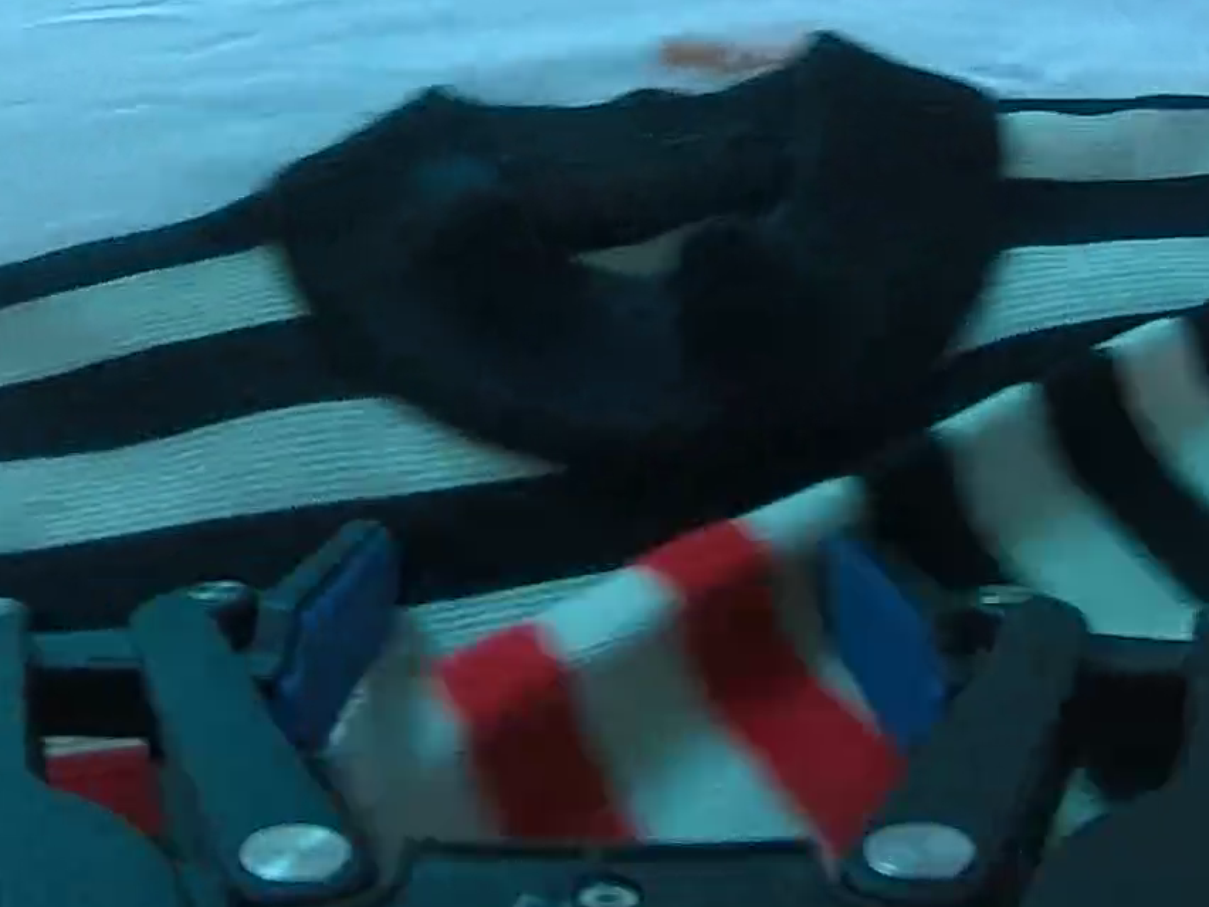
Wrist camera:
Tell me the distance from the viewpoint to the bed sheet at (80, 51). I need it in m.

0.262 m

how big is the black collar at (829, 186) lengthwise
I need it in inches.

5.4 in

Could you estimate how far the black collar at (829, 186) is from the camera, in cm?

21.1 cm

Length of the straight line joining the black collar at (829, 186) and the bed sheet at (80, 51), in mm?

204 mm

